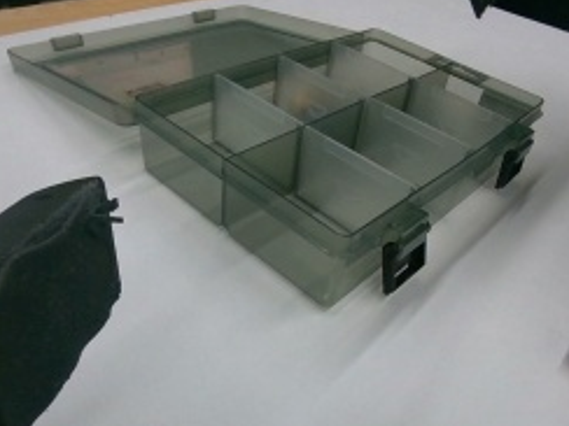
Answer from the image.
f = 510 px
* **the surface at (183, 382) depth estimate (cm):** 17.6
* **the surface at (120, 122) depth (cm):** 27.5
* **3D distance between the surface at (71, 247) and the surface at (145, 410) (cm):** 10.8
